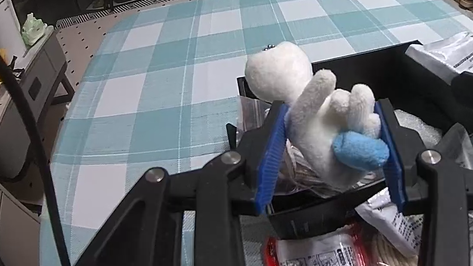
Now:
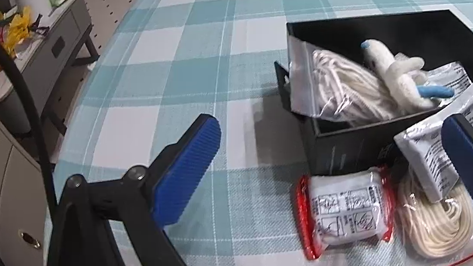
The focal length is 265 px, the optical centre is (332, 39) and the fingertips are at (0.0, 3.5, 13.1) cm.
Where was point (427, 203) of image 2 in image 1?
[402, 259]
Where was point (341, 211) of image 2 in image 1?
out of view
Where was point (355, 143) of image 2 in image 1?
[316, 213]
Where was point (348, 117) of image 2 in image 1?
[305, 185]
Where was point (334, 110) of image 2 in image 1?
[288, 181]
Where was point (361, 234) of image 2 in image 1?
out of view
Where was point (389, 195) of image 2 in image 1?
[362, 252]
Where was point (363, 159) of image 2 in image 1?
[330, 219]
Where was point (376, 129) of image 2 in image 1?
[333, 201]
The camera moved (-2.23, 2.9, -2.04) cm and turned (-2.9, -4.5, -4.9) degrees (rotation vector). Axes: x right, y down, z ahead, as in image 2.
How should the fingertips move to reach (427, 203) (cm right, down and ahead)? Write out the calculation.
In image 1: (402, 259)
Lens distortion: too large to triangulate
Depth by eye ≈ 15.4 cm
Right of the camera ≈ 6.9 cm
Down from the camera ≈ 11.8 cm
Offset = (right, down, depth) - fingertips = (6.9, 11.8, 15.4) - (0.0, 3.5, 13.1) = (6.9, 8.3, 2.3) cm
Between the fingers? no
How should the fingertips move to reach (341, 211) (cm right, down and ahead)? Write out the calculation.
In image 1: out of view, so can't triangulate
Depth by eye ≈ 14.6 cm
Right of the camera ≈ 0.6 cm
Down from the camera ≈ 11.2 cm
Offset = (right, down, depth) - fingertips = (0.6, 11.2, 14.6) - (0.0, 3.5, 13.1) = (0.6, 7.7, 1.5) cm
Between the fingers? no
